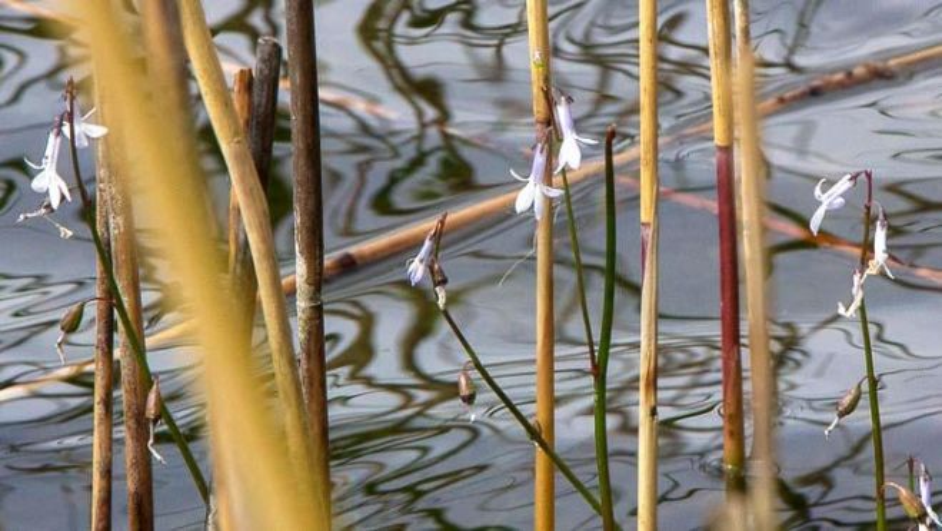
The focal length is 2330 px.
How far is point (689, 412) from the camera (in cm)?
64.5
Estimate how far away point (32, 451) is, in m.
0.650
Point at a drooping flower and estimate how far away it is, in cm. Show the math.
Pixel: (49, 169)
Edge pixels: (53, 209), (57, 118)
Span in the image = sqrt((57 - 53)^2 + (209 - 118)^2) = 91 px
Actual span ≈ 1.8 cm
Depth = focal length * actual span / span in the image = 2330 * 1.8 / 91 = 46.1 cm
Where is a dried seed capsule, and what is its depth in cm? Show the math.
Pixel: (845, 407)
Edge pixels: (825, 437), (862, 380)
Span in the image = sqrt((862 - 825)^2 + (437 - 380)^2) = 68 px
Actual span ≈ 1.4 cm
Depth = focal length * actual span / span in the image = 2330 * 1.4 / 68 = 48.0 cm
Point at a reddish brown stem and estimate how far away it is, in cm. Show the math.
Pixel: (728, 315)
Edge pixels: (722, 146), (734, 484)
Span in the image = sqrt((734 - 722)^2 + (484 - 146)^2) = 338 px
Actual span ≈ 7.7 cm
Depth = focal length * actual span / span in the image = 2330 * 7.7 / 338 = 53.1 cm
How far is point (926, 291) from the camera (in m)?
0.708
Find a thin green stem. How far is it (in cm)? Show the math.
Pixel: (125, 315)
Edge pixels: (70, 83), (205, 501)
Span in the image = sqrt((205 - 70)^2 + (501 - 83)^2) = 439 px
Actual span ≈ 8.7 cm
Depth = focal length * actual span / span in the image = 2330 * 8.7 / 439 = 46.2 cm
